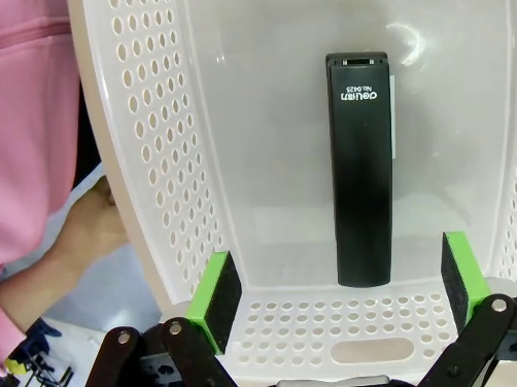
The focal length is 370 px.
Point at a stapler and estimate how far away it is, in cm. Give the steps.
Pixel: (359, 167)
Opposite edges: (331, 171), (391, 168)
Size in pixels = sqrt((391 - 331)**2 + (171 - 168)**2) = 60 px
Actual size ~ 2.8 cm
Distance = focal length * actual size / size in pixels = 370 * 2.8 / 60 = 17.3 cm
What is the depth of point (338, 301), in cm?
25.4
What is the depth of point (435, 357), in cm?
20.1
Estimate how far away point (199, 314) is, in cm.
10.2
